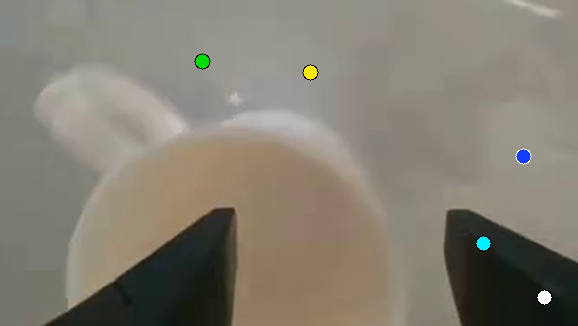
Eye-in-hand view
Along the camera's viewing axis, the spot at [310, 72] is twenty-two centimetres out.
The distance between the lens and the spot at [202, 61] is twenty-three centimetres.
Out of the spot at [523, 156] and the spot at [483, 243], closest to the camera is the spot at [483, 243].
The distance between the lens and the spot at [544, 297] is seven centimetres.
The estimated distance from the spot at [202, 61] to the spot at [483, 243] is sixteen centimetres.
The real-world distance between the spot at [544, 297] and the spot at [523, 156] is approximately sixteen centimetres.
